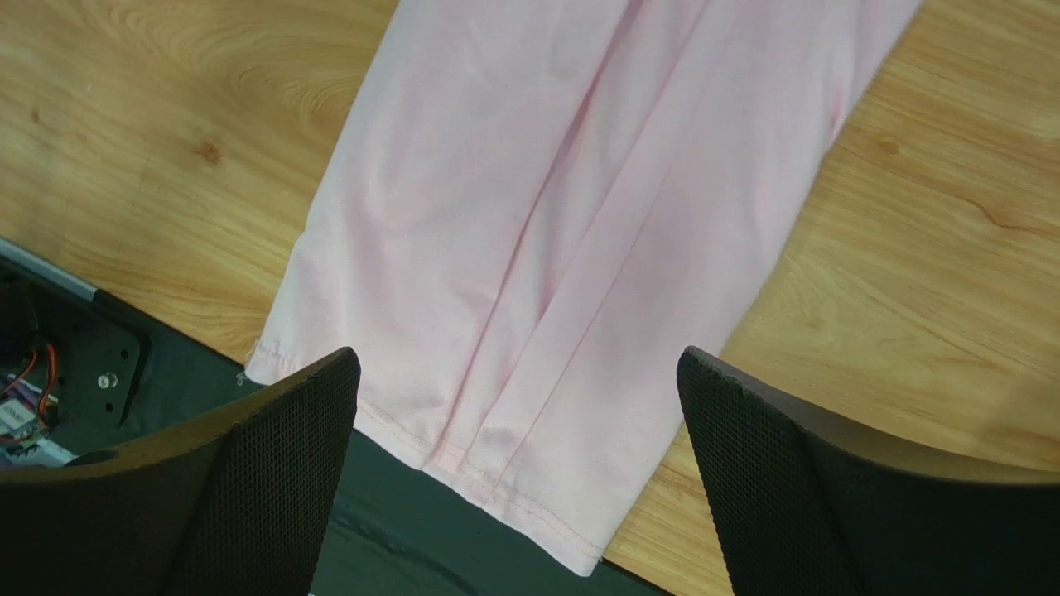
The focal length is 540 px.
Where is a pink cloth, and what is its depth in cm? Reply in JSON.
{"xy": [586, 139], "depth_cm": 27.9}
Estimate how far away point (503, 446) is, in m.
0.31
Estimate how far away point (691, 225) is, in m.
0.27
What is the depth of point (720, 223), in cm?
27.1
